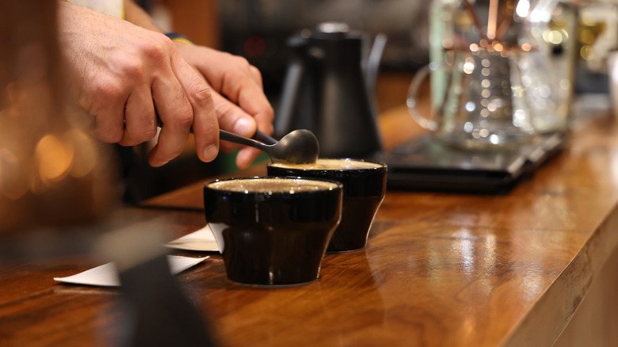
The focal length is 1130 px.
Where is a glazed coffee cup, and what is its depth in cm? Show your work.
Pixel: (272, 226)
Opposite edges: (210, 226), (335, 226)
Size in pixels = 335 - 210 = 125 px
Actual size ≈ 8.4 cm
Distance from the camera = focal length · actual size / size in pixels = 1130 · 8.4 / 125 = 75.9 cm
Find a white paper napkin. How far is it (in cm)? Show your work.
Pixel: (112, 276)
Opposite edges: (54, 279), (209, 257)
Size in pixels = √((209 - 54)² + (279 - 257)²) = 157 px
Actual size ≈ 10.9 cm
Distance from the camera = focal length · actual size / size in pixels = 1130 · 10.9 / 157 = 78.5 cm
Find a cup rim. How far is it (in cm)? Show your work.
Pixel: (273, 193)
Opposite edges: (204, 185), (341, 185)
Size in pixels = 341 - 204 = 137 px
Actual size ≈ 9.4 cm
Distance from the camera = focal length · actual size / size in pixels = 1130 · 9.4 / 137 = 77.5 cm
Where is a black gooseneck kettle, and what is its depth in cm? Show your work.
Pixel: (333, 90)
Opposite edges: (326, 24), (339, 157)
Size in pixels = √((339 - 326)² + (157 - 24)²) = 134 px
Actual size ≈ 16.7 cm
Distance from the camera = focal length · actual size / size in pixels = 1130 · 16.7 / 134 = 140.8 cm
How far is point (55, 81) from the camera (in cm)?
66.7
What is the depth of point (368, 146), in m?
1.40
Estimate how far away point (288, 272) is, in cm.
76.7
